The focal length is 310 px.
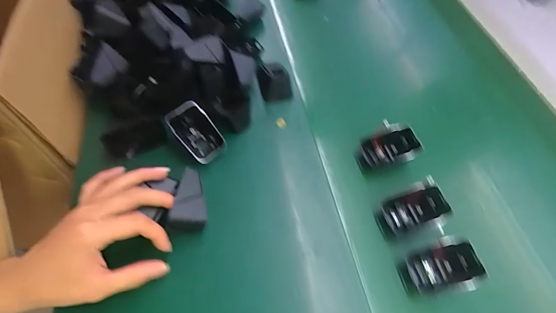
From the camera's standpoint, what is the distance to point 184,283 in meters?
0.402

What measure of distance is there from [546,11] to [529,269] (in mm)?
598

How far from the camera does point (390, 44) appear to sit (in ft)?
5.061

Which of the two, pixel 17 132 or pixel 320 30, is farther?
pixel 320 30

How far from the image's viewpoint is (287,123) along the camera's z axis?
0.433m

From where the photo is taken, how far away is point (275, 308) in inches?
16.35

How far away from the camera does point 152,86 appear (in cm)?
42.2

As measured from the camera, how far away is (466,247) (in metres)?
0.321

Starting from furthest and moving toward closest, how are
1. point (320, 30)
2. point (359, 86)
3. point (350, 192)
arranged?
point (359, 86), point (320, 30), point (350, 192)

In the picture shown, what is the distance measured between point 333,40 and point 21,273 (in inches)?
61.45

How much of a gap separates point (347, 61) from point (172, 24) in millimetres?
1411

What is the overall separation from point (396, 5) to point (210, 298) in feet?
4.426

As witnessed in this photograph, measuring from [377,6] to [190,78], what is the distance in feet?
4.085

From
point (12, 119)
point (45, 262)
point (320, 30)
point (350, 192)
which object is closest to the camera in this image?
point (45, 262)

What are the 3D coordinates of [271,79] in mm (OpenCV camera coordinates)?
(-9, -107, 432)

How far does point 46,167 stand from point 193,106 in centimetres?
19.4

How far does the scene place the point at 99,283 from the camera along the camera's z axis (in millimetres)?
270

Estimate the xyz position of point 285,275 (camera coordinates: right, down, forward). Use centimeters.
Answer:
(1.0, 16.0, 41.9)

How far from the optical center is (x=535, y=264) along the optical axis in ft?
2.429

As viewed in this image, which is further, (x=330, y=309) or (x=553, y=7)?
(x=553, y=7)

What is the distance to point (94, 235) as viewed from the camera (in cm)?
26.3

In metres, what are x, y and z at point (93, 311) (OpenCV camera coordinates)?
(-0.222, 0.187, 0.374)

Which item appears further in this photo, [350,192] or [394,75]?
[394,75]
